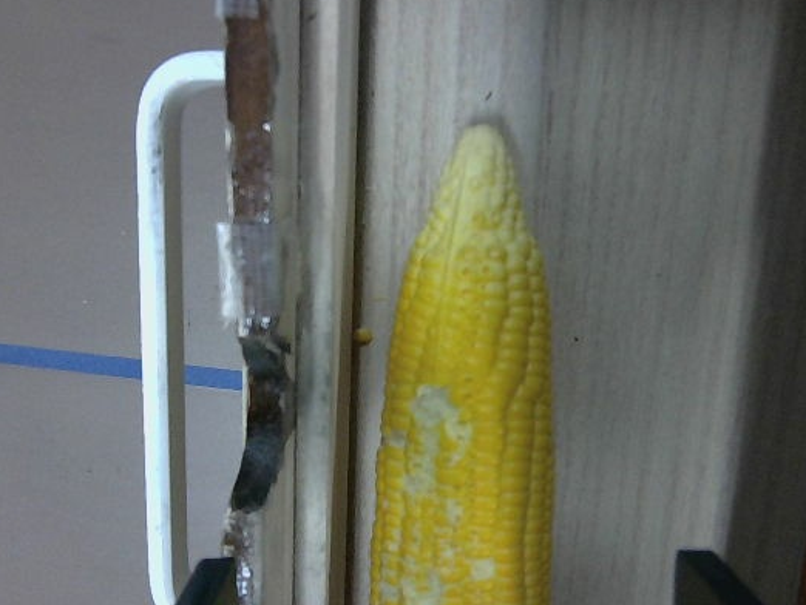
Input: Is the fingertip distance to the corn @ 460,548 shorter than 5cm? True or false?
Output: True.
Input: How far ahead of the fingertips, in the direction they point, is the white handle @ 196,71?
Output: ~3.4cm.
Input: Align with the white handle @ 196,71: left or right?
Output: Left.
